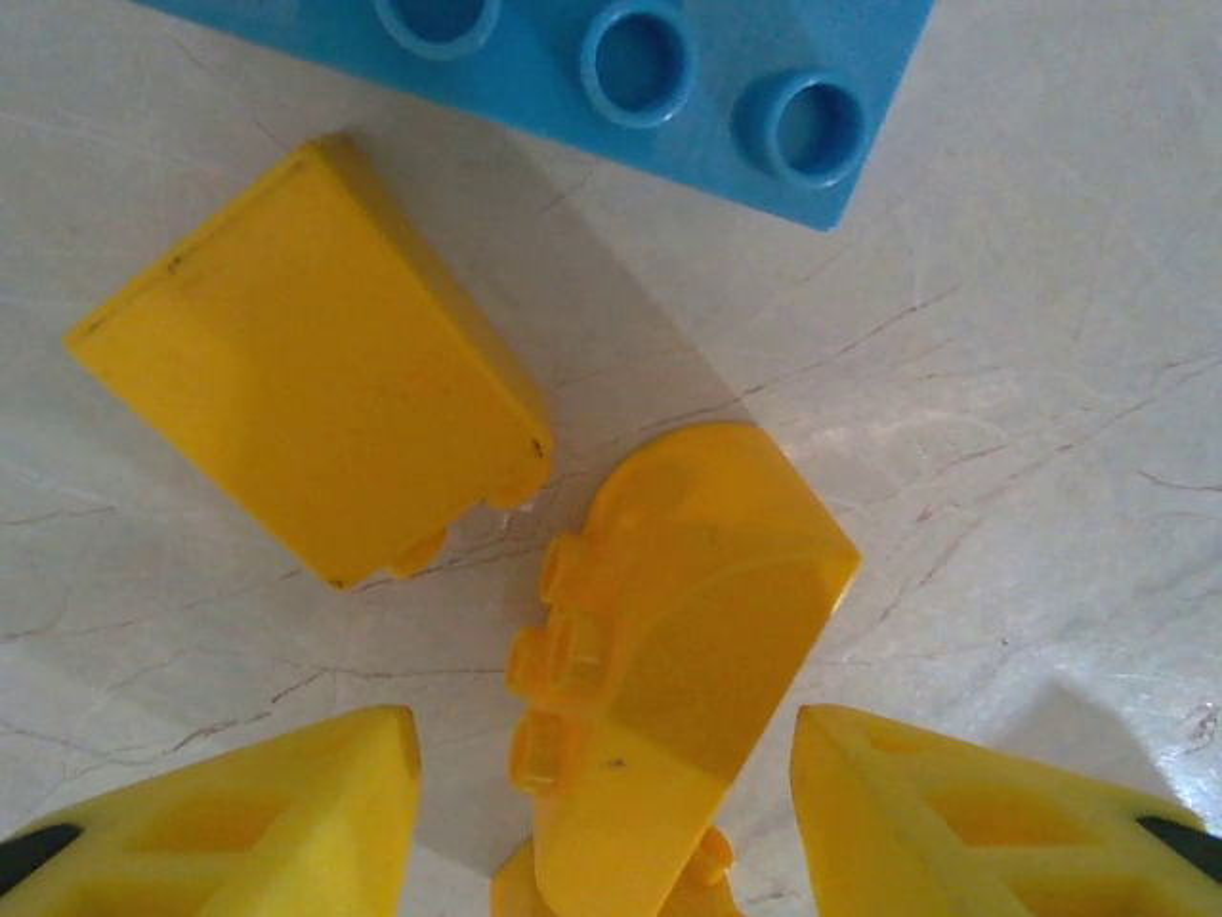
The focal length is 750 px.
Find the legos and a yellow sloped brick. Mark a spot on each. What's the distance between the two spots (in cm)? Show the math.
Legos: at (669, 650), depth ≈ 7.5 cm
Yellow sloped brick: at (306, 363), depth ≈ 7.3 cm
Offset in the image plane ≈ 4.6 cm
Depth offset = 7.5 − 7.3 = 0.2 cm
Straight-line distance = √(offset in the image plane² + depth offset²) = √(4.6² + 0.2²) = 4.6 cm
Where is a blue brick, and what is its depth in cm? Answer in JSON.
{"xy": [631, 58], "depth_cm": 6.0}
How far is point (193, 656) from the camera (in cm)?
10.6
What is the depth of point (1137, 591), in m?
0.125
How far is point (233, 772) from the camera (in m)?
0.072
